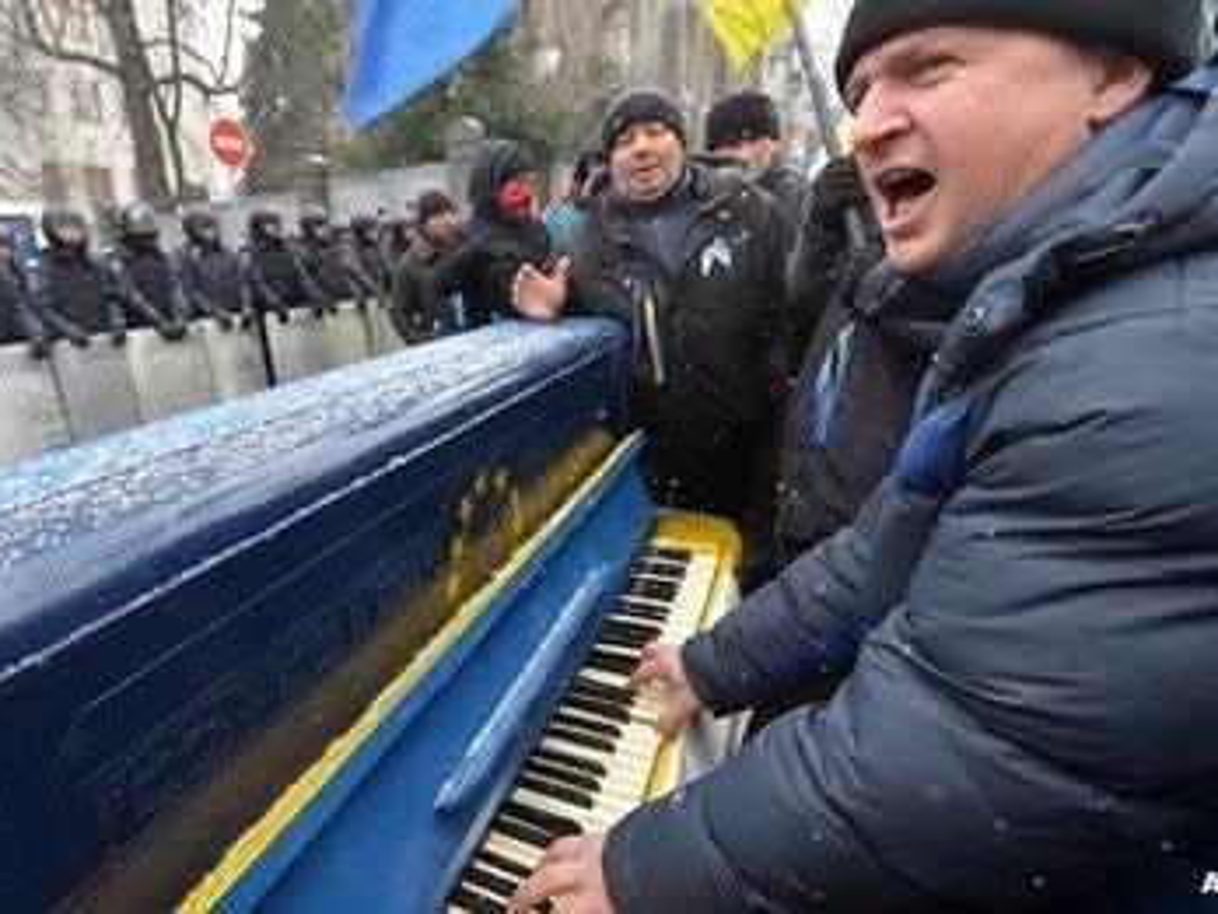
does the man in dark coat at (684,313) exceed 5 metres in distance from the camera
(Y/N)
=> N
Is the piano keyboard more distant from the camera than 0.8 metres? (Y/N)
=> Y
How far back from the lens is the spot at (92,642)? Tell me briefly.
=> Seen from the camera, the spot at (92,642) lies at a depth of 0.99 metres.
